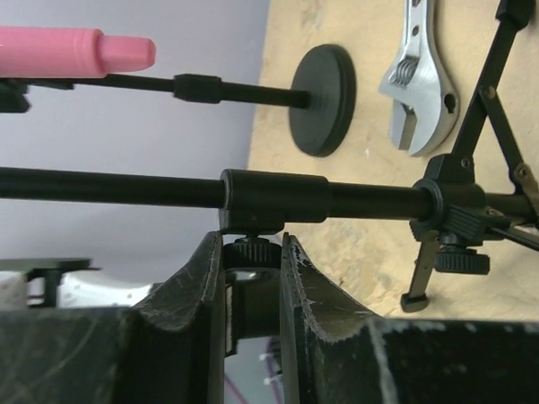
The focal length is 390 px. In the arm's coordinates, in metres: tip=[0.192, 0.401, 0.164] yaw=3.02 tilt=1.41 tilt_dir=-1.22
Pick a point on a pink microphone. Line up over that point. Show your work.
Pink microphone: at (22, 52)
Where the gripper would land: (528, 273)
Offset right in the image: about -0.115 m
Offset up in the image: about 0.141 m
Image right, in the arm's axes = (cos(yaw), sin(yaw)) = (cos(3.02), sin(3.02)) = (-0.993, 0.121)
Image up, in the arm's axes = (-sin(yaw), cos(yaw)) = (-0.121, -0.993)
Move = offset right * image right + offset up * image up = -0.115 * (-0.993, 0.121) + 0.141 * (-0.121, -0.993) = (0.097, -0.154) m
Target = tip + move = (0.192, 0.401) + (0.097, -0.154) = (0.289, 0.247) m
Length of the move = sqrt(0.097^2 + (-0.154)^2) = 0.182 m
Lined up to begin with (within 0.02 m)? 0.182 >= 0.02, so no
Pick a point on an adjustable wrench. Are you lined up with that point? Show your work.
Adjustable wrench: at (416, 83)
Where the gripper would land: (528, 273)
Offset right in the image: about -0.035 m
Offset up in the image: about 0.124 m
Image right, in the arm's axes = (cos(yaw), sin(yaw)) = (cos(3.02), sin(3.02)) = (-0.993, 0.121)
Image up, in the arm's axes = (-sin(yaw), cos(yaw)) = (-0.121, -0.993)
Move = offset right * image right + offset up * image up = -0.035 * (-0.993, 0.121) + 0.124 * (-0.121, -0.993) = (0.020, -0.127) m
Target = tip + move = (0.192, 0.401) + (0.020, -0.127) = (0.212, 0.274) m
Length of the move = sqrt(0.020^2 + (-0.127)^2) = 0.129 m
Lined up (within 0.02 m)? 0.129 >= 0.02, so no
